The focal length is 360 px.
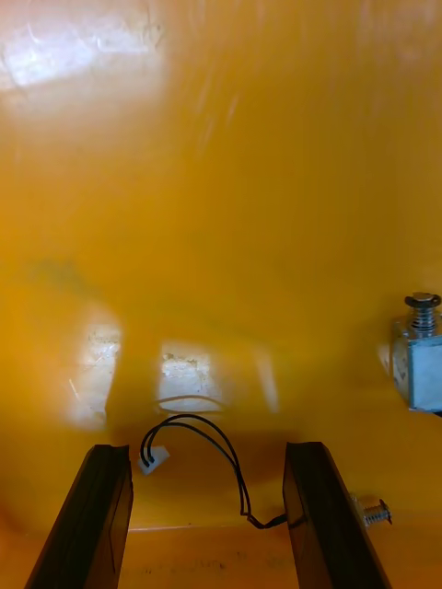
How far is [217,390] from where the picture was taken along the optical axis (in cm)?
9.5

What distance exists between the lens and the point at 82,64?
0.06 m

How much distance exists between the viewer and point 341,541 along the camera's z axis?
2.87 inches

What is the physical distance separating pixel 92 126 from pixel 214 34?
0.087ft

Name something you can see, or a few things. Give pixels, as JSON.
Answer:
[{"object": "thin black cable", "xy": [223, 449]}]

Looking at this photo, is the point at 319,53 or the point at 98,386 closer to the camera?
the point at 319,53

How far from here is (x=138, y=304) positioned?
0.08m

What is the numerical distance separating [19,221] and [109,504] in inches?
2.64

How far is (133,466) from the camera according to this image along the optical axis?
0.11m

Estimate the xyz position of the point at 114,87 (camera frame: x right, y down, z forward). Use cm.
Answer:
(-1.7, -3.5, 6.3)

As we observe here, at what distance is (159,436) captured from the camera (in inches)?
4.10

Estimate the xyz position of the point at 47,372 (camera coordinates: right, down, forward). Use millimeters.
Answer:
(-43, 23, 94)

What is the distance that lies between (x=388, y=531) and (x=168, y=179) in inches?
5.06

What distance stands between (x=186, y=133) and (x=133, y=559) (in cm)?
13.3

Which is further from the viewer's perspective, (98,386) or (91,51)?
(98,386)

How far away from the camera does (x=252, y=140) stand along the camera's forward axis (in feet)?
0.22

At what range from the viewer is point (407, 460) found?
0.11m
